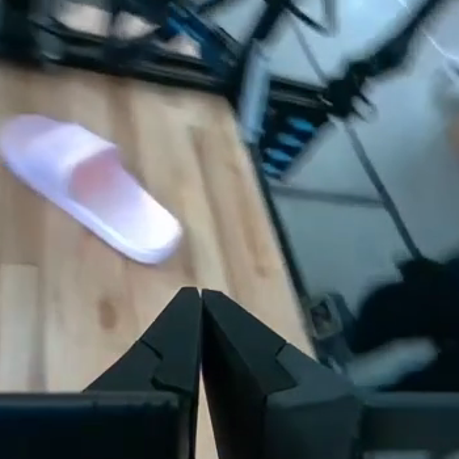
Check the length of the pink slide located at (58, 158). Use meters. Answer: ~0.260 m
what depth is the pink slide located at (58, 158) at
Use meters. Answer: ~0.492 m
